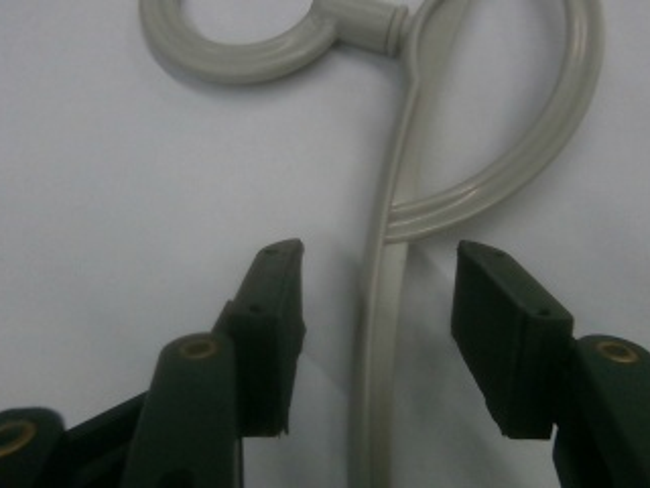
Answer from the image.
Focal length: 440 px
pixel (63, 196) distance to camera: 12 cm.
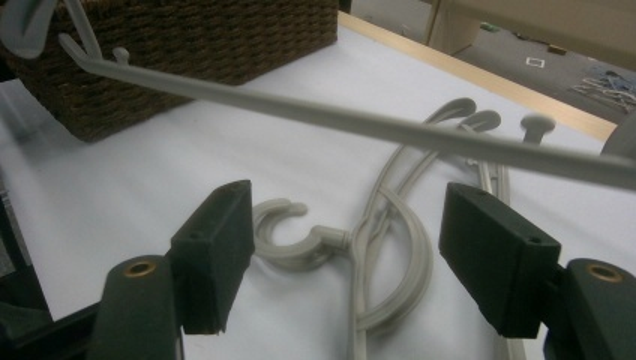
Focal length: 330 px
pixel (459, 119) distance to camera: 38 cm.
